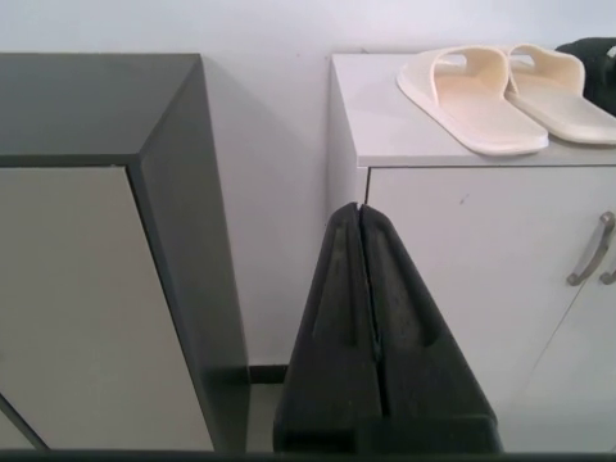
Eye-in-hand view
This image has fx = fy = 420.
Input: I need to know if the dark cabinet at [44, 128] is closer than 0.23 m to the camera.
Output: nope
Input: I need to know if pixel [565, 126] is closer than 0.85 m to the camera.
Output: yep
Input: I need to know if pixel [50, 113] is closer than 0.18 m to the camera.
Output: nope
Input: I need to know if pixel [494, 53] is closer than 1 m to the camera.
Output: yep
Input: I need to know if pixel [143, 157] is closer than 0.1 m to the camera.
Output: nope
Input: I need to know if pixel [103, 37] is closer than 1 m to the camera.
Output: yep
